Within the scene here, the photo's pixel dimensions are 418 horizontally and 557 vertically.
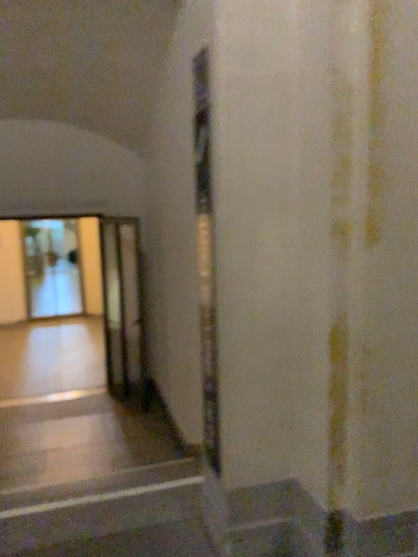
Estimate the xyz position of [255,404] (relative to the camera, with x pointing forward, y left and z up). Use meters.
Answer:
(1.91, -0.18, -0.52)

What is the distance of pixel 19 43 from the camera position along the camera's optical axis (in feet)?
13.6

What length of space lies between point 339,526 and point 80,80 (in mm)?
4331

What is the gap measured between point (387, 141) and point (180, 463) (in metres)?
2.30

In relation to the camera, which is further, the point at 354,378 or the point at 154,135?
the point at 154,135

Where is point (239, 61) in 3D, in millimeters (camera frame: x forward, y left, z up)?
(1693, -106, 774)

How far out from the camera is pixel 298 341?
6.13 ft

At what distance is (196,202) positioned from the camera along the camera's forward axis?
1.91 metres

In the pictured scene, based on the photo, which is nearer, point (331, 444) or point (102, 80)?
point (331, 444)

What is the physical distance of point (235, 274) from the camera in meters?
1.81

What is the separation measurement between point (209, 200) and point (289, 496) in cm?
125

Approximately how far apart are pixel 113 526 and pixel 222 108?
1941mm

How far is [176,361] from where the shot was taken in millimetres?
4234

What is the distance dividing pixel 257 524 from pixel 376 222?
1.34m

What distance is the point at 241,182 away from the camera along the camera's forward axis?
1.76 metres

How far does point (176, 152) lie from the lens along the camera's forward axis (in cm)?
407

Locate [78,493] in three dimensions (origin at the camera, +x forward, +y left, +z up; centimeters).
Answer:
(264, 73, -121)

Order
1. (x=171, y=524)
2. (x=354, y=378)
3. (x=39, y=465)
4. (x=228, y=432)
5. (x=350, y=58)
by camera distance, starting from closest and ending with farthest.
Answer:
(x=350, y=58) → (x=354, y=378) → (x=228, y=432) → (x=171, y=524) → (x=39, y=465)

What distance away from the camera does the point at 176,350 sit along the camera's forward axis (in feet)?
13.8

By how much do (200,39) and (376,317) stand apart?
4.07 ft

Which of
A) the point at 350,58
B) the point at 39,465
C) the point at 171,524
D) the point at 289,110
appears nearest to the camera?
the point at 350,58

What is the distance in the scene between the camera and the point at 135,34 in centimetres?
392
